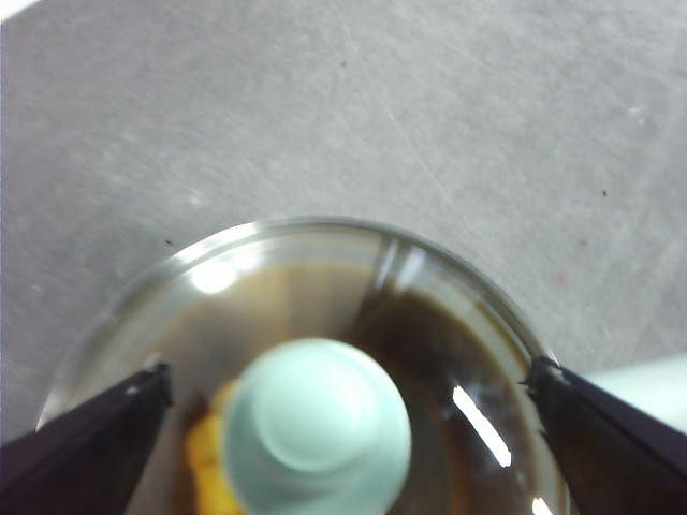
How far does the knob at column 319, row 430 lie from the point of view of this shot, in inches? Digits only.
4.2
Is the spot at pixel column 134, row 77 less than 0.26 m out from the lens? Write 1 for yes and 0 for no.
0
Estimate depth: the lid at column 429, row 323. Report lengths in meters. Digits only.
0.164
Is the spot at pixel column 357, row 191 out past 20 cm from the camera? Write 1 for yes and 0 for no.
1
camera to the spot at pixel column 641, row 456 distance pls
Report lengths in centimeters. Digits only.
8.0
